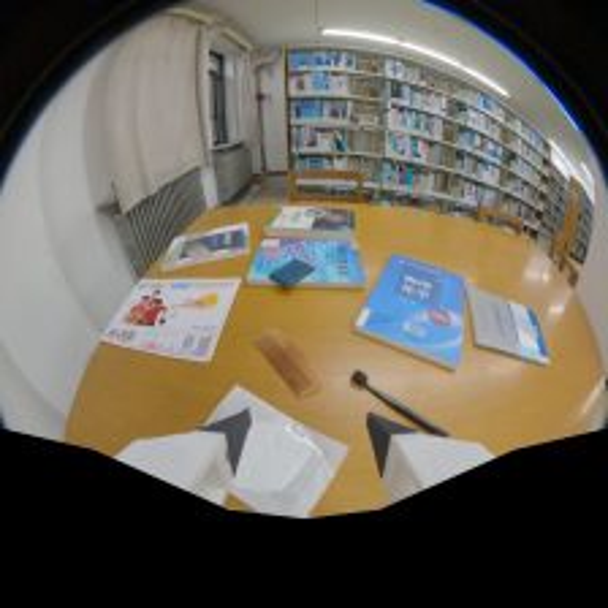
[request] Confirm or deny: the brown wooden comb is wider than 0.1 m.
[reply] No
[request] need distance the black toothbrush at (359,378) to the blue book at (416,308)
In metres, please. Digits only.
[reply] 0.204
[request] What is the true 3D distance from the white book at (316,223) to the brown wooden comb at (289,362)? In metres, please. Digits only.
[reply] 0.453
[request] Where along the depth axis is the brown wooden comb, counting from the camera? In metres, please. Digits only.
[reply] 0.367
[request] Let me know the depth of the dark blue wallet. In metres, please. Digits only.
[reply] 0.502
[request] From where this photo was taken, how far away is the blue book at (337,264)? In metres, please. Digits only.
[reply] 0.540
